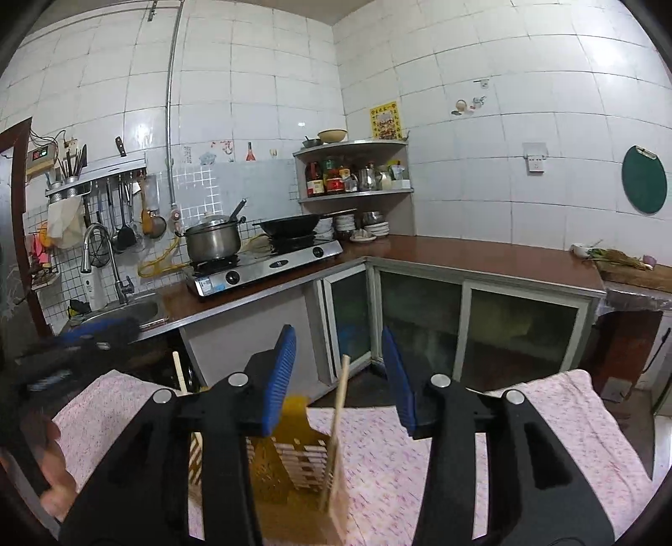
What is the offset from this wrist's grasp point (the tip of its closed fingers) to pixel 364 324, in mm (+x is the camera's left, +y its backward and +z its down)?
(-157, -1247, 267)

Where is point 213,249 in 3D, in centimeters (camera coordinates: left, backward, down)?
(49.4, -97.1, -7.3)

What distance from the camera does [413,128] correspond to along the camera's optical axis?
146.1cm

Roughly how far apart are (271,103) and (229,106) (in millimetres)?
294

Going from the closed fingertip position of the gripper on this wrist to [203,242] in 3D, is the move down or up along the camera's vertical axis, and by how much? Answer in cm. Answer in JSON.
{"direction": "up", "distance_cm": 14.0}

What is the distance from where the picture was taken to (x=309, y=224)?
126.0 cm

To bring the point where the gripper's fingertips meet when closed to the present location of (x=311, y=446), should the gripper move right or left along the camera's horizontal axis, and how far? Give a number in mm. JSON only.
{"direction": "left", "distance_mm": 23}

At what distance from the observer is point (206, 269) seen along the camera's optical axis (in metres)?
0.96

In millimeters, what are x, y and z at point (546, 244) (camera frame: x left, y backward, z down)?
(-1125, -1046, -125)

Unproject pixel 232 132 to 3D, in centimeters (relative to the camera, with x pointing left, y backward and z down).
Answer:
(60.7, -129.6, -79.6)

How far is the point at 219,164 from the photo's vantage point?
128.4 cm

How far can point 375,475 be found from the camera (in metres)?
0.24

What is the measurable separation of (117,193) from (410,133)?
1.72 metres

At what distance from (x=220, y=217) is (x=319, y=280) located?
1.649 feet

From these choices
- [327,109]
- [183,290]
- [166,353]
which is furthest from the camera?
[327,109]

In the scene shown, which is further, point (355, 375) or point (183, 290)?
point (355, 375)

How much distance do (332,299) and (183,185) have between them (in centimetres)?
98.3

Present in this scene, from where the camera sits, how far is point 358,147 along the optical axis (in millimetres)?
1511

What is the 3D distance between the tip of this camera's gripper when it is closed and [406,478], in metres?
0.25

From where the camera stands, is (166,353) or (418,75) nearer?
(166,353)

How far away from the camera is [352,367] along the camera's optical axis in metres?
1.35

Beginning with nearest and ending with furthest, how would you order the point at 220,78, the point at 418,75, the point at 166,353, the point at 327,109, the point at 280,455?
the point at 280,455 → the point at 166,353 → the point at 220,78 → the point at 418,75 → the point at 327,109

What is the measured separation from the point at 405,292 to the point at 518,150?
996mm

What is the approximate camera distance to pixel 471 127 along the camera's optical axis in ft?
3.87

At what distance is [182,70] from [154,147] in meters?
0.52

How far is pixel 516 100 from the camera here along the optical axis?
909 millimetres
